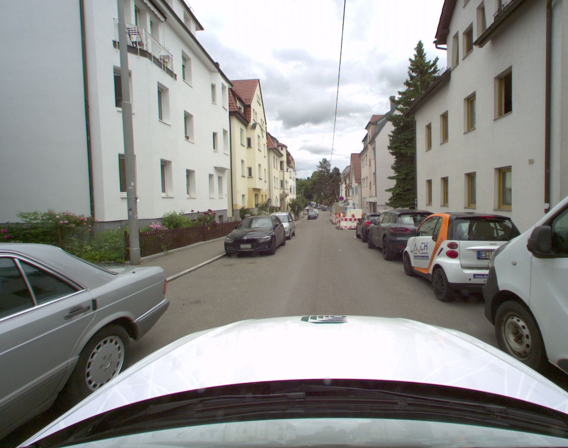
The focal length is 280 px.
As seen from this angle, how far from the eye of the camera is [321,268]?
7360 millimetres

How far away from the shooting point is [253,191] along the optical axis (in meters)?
30.9

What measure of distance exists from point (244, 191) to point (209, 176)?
10058mm

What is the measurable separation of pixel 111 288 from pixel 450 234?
15.5 feet

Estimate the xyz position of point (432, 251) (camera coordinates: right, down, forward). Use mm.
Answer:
(2847, 520, 5003)

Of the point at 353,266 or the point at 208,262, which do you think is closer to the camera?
the point at 353,266

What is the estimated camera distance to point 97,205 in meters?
10.5

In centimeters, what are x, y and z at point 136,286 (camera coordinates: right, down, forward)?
(-148, 62, 311)

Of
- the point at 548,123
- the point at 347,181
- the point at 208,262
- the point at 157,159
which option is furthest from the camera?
the point at 347,181

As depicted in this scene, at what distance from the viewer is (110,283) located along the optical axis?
2.79 m

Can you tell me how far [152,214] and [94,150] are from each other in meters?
2.87

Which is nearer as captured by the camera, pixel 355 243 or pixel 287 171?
pixel 355 243

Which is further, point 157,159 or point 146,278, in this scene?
point 157,159

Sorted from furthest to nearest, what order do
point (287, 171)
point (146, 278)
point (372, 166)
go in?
point (287, 171) > point (372, 166) > point (146, 278)

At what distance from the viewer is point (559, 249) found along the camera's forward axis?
2053 mm

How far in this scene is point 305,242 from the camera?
13837mm

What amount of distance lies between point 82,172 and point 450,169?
14.1 m

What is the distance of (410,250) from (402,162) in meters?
17.8

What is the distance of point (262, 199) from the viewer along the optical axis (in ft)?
118

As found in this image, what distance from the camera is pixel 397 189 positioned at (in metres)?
21.7

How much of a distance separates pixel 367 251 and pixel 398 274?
3963mm

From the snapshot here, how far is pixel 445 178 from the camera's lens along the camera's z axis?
12182 mm

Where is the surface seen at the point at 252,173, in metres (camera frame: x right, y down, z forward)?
(-3.22, -5.36, 30.37)
